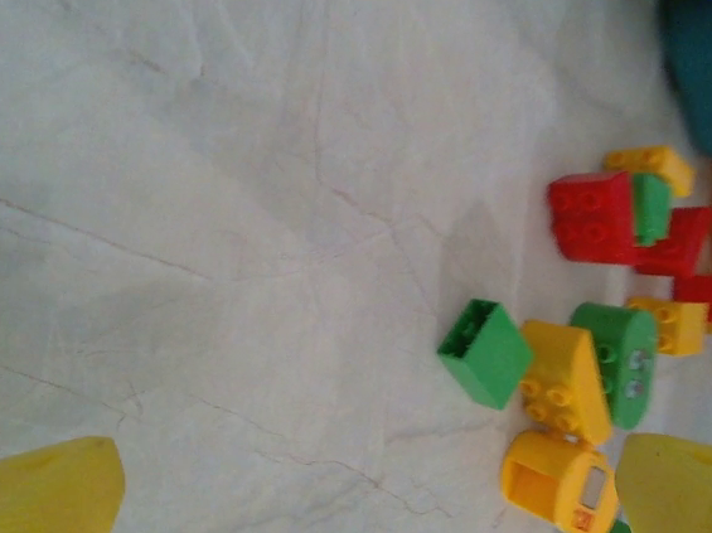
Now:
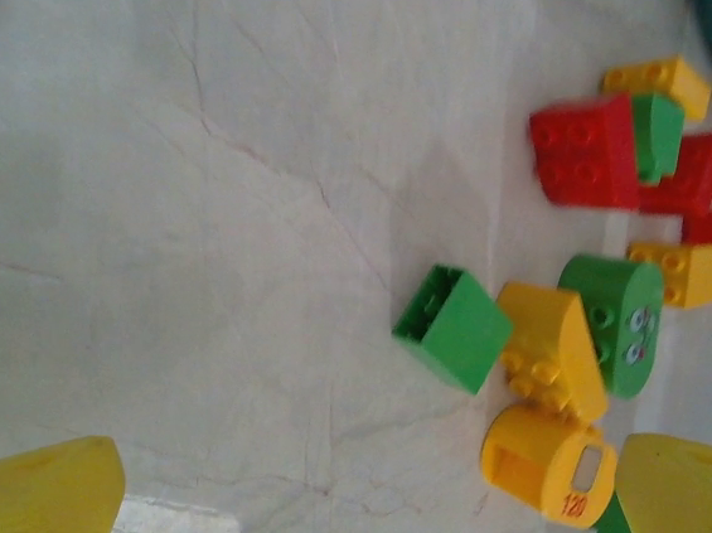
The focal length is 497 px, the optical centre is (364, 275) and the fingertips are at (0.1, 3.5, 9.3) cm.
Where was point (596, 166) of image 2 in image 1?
[602, 228]
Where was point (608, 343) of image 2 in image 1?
[610, 377]
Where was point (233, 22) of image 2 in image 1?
[343, 103]
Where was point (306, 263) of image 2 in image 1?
[378, 287]
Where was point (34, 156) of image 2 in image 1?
[209, 189]
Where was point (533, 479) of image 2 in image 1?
[547, 493]
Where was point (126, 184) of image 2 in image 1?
[263, 214]
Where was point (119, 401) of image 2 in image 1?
[238, 381]
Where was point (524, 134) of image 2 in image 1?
[544, 199]
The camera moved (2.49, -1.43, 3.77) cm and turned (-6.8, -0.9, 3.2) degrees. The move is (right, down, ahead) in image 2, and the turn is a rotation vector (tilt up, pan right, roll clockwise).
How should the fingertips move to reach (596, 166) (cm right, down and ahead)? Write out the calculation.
In image 1: (602, 228)
Lens distortion: small
Without the rotation = (602, 228) rotated by (6.8, 0.9, -3.2) degrees = (612, 153)
Shift in x = 612 - 596 = 16 px
Pixels from centre = 612 - 364 = 248 px
Depth = (focal length * move right - pixels from centre * move ahead) / shift = (497 * 2.49 - 248 * 3.77) / 16 = (1237.53 - 934.96) / 16 = 302.57 / 16 = 18.9 cm
Right of the camera = (x - centre x) * depth / focal length = (596 - 364) * 18.9 / 497 = 8.8 cm
Down from the camera = (y - centre y) * depth / focal length = (166 - 275) * 18.9 / 497 = -4.1 cm
From the fingertips = (right, down, depth) - fingertips = (8.8, -4.1, 18.9) - (0.1, 3.5, 9.3) = (8.7, -7.6, 9.6) cm
Between the fingers? no
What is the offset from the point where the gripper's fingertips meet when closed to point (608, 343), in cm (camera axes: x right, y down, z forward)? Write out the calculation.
In image 1: (610, 377)
Lens distortion: small
Without the rotation = (610, 377) rotated by (6.8, 0.9, -3.2) degrees = (620, 303)
Shift in y = 303 - 343 = -40 px
Pixels from centre = 303 - 275 = 28 px
Depth = (focal length * move down - pixels from centre * move ahead) / shift = (497 * (-1.43) - 28 * 3.77) / (-40) = (-710.71 - 105.56) / (-40) = -816.27 / (-40) = 20.4 cm
Right of the camera = (x - centre x) * depth / focal length = (608 - 364) * 20.4 / 497 = 10.0 cm
Down from the camera = (y - centre y) * depth / focal length = (343 - 275) * 20.4 / 497 = 2.8 cm
From the fingertips = (right, down, depth) - fingertips = (10.0, 2.8, 20.4) - (0.1, 3.5, 9.3) = (9.9, -0.7, 11.1) cm
Between the fingers? no
